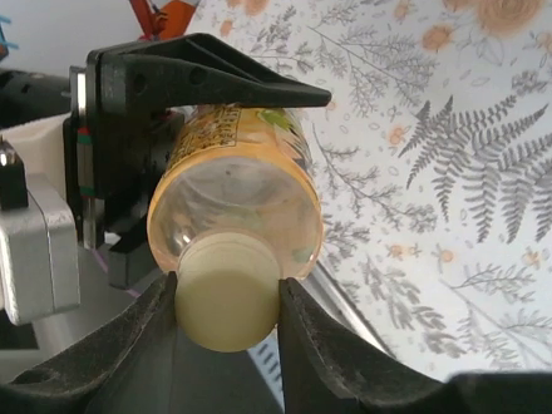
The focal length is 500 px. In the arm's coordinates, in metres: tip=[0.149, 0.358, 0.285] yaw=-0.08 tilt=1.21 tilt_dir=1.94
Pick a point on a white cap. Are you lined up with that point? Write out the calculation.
White cap: at (228, 272)
Where the gripper would land if it went straight down: (227, 284)
Gap right in the image ≈ 0.009 m
Gap up in the image ≈ 0.003 m
Image right, in the arm's axes = (cos(yaw), sin(yaw)) = (cos(-0.08), sin(-0.08)) = (0.997, -0.080)
Image up, in the arm's axes = (-sin(yaw), cos(yaw)) = (0.080, 0.997)
Move = gap right × image right + gap up × image up = 0.009 × (0.997, -0.080) + 0.003 × (0.080, 0.997) = (0.009, 0.002) m
Target = tip + move = (0.149, 0.358) + (0.009, 0.002) = (0.158, 0.360) m
Length of the move = √(0.009² + 0.002²) = 0.009 m
Lined up (within 0.02 m)? 0.009 < 0.02, so yes
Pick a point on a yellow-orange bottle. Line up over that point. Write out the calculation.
Yellow-orange bottle: at (221, 198)
Where the gripper would land if it went straight down: (227, 284)
Gap right in the image ≈ -0.015 m
Gap up in the image ≈ 0.030 m
Image right, in the arm's axes = (cos(yaw), sin(yaw)) = (cos(-0.08), sin(-0.08)) = (0.997, -0.080)
Image up, in the arm's axes = (-sin(yaw), cos(yaw)) = (0.080, 0.997)
Move = gap right × image right + gap up × image up = -0.015 × (0.997, -0.080) + 0.030 × (0.080, 0.997) = (-0.013, 0.031) m
Target = tip + move = (0.149, 0.358) + (-0.013, 0.031) = (0.136, 0.389) m
Length of the move = √((-0.013)² + 0.031²) = 0.034 m
Already lined up (within 0.02 m)? 0.034 ≥ 0.02, so no
